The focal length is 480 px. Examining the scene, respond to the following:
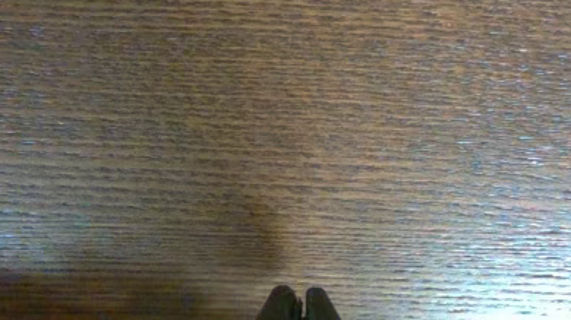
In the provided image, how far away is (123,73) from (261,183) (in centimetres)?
4.0

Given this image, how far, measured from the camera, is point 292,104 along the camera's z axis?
10.7 cm

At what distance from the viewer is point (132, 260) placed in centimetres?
11.3

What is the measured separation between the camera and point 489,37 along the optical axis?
10.3cm

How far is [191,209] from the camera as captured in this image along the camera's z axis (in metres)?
0.111

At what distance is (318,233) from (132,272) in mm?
45

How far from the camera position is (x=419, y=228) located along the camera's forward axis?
11.1 cm

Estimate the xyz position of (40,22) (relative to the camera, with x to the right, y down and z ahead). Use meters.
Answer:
(-0.055, -0.031, 0.105)

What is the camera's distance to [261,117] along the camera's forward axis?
4.23 inches

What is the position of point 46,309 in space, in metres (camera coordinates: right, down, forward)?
(-0.057, 0.036, 0.116)

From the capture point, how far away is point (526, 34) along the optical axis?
0.103 m

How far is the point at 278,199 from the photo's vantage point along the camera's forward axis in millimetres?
110

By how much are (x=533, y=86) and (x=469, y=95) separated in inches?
0.58

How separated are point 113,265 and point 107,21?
0.056 metres

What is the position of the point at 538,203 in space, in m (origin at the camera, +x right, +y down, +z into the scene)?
(0.059, 0.010, 0.109)

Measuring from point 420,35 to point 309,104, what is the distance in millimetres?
29

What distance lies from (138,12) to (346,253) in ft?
0.237

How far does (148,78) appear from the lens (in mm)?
107
